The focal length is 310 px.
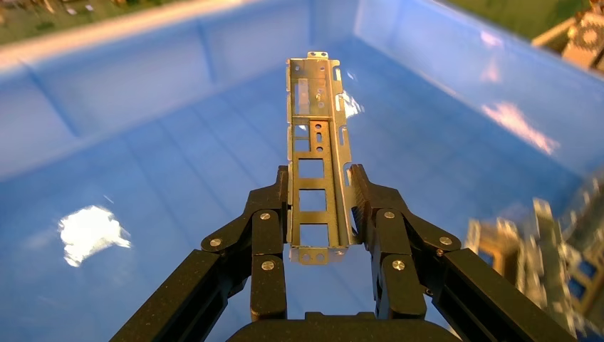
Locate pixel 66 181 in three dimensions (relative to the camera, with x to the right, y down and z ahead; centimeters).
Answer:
(-19.6, 0.5, 25.5)

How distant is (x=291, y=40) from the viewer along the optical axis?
349mm

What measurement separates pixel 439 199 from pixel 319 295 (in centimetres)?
12.5

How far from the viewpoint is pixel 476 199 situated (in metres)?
0.250

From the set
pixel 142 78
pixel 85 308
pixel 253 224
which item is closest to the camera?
pixel 253 224

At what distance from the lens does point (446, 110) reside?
318 millimetres

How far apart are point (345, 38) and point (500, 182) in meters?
0.252

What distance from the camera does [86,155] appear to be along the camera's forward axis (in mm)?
272

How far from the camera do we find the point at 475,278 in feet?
0.301

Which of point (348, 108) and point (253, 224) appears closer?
point (253, 224)

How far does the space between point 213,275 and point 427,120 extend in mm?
272

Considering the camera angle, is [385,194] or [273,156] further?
[273,156]

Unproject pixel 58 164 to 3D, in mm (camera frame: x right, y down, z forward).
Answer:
(-211, -9, 266)

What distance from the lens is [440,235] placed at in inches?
4.37

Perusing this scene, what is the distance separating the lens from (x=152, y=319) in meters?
0.078

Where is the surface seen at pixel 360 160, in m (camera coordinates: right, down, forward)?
(0.050, -0.012, 0.273)

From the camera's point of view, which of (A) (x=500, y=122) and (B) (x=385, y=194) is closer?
(B) (x=385, y=194)

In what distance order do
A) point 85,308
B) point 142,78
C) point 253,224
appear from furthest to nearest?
1. point 142,78
2. point 85,308
3. point 253,224

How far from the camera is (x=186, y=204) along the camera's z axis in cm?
24.4

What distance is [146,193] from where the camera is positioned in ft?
0.818

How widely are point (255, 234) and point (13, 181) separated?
26.7cm

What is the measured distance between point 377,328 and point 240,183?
0.658 feet
